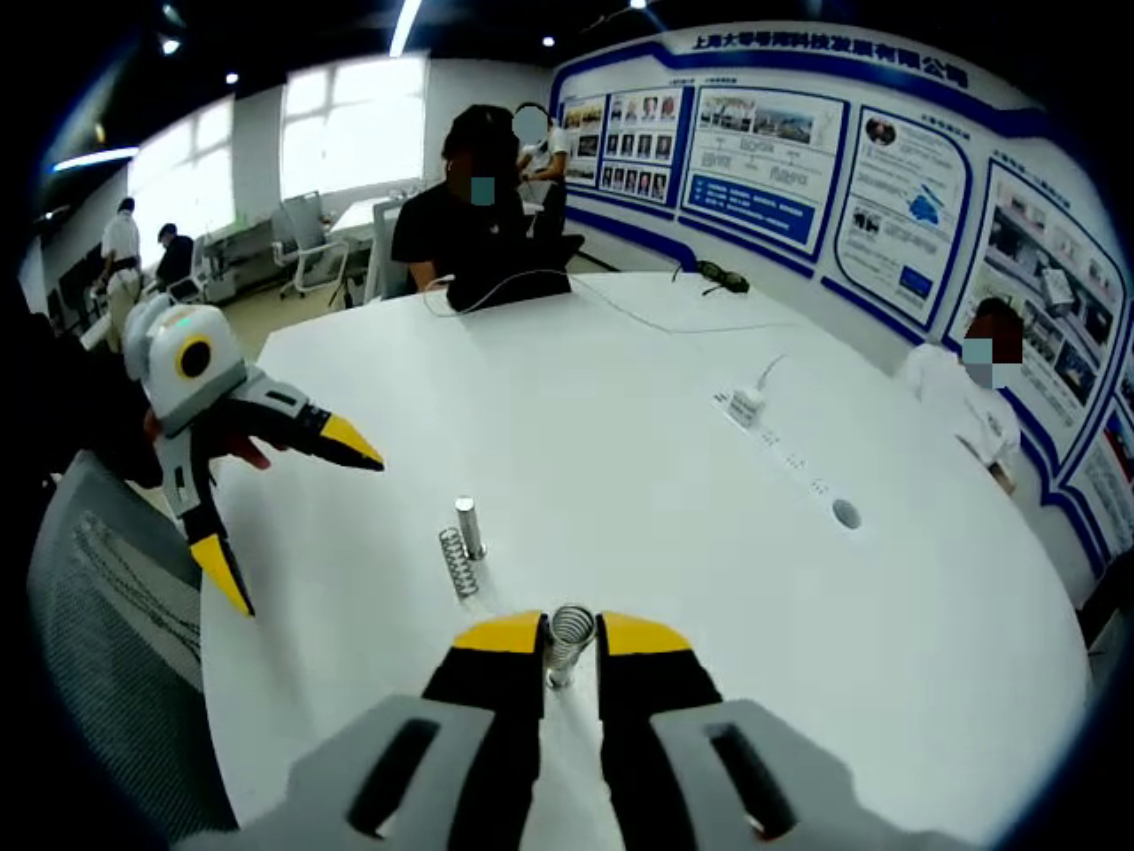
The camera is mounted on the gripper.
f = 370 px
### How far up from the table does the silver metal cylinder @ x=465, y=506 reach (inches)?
The silver metal cylinder @ x=465, y=506 stands 2.3in high.

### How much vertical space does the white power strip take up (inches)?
The white power strip rises 1.0in from the table.

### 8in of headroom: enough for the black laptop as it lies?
Yes

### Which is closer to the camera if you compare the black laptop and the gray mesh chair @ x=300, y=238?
Of the black laptop and the gray mesh chair @ x=300, y=238, the lower depth value goes to the black laptop.

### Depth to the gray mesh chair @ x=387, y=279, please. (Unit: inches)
From the viewpoint of this photo, the gray mesh chair @ x=387, y=279 is 40.5in away.

